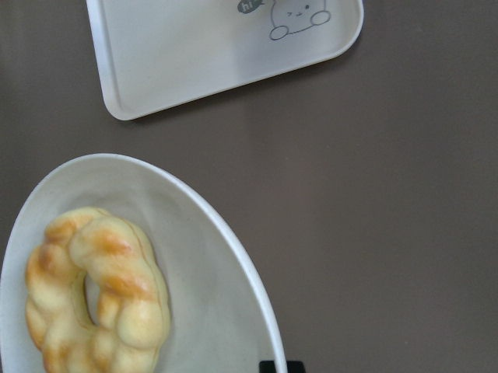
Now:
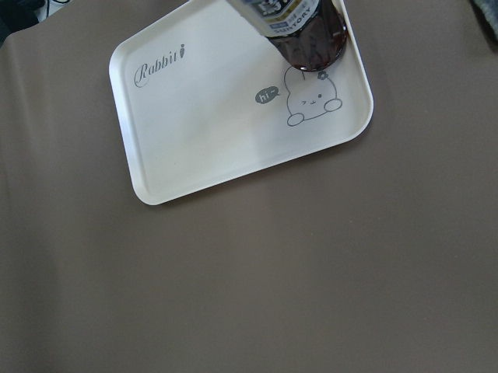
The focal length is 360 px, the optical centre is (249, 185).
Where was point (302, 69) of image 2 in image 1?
out of view
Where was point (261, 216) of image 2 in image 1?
[234, 138]
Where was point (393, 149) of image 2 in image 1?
[379, 70]
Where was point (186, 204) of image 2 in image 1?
[158, 123]
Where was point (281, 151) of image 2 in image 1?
[260, 67]
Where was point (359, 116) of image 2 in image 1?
[346, 32]
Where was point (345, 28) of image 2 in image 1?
out of view
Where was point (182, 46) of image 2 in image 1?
out of view
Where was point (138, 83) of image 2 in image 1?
out of view
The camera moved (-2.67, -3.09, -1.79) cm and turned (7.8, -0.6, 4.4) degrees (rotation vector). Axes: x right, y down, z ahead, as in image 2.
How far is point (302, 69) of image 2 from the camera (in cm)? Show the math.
Match in image 1: out of view, so can't triangulate
Estimated depth: about 36.8 cm
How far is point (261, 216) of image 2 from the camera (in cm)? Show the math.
Match in image 1: (234, 138)
Lens distortion: small
With the camera's turn undone = (234, 138) rotated by (-7.8, 0.6, -4.4) degrees = (236, 188)
Shift in y = 188 - 216 = -28 px
Pixels from centre = 188 - 185 = 3 px
Depth = (focal length * move down - pixels from centre * move ahead) / shift = (360 * (-3.09) - 3 * (-1.79)) / (-28) = (-1112.4 - (-5.37)) / (-28) = -1107.03 / (-28) = 39.5 cm
